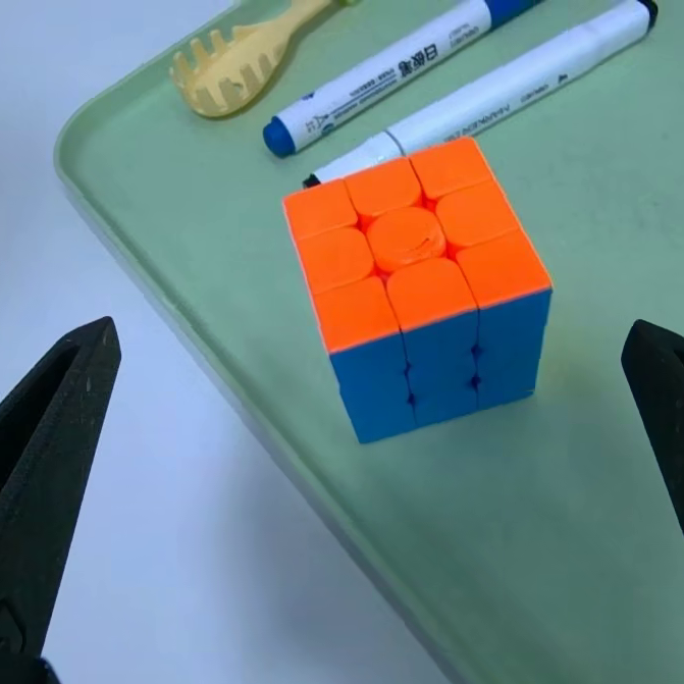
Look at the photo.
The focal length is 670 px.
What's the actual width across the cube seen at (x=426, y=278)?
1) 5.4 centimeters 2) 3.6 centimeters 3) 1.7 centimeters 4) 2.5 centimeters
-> 1
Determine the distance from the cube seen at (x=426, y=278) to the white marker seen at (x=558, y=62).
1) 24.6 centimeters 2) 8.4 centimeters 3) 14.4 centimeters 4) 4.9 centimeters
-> 3
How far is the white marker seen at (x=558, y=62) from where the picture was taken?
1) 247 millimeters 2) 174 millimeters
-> 1
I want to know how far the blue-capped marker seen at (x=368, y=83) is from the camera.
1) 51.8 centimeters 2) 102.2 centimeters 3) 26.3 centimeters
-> 3
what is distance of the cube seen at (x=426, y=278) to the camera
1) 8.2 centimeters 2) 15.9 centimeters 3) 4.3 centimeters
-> 2
